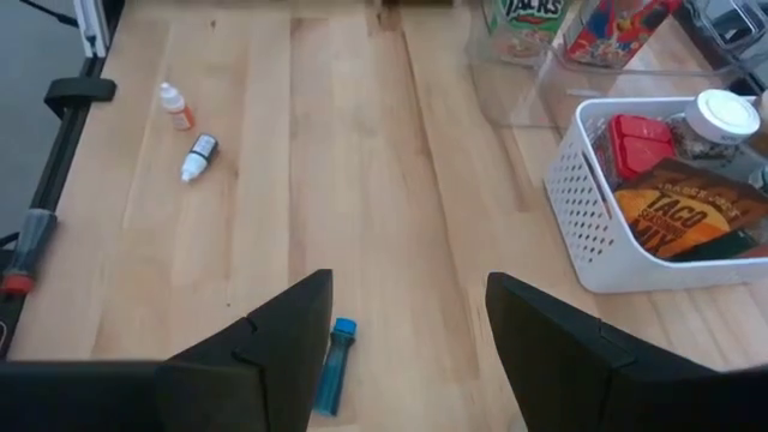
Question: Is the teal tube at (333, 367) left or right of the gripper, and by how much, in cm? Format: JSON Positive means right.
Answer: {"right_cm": -4.4}

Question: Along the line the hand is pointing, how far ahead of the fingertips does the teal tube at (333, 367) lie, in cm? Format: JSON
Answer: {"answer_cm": 11.8}

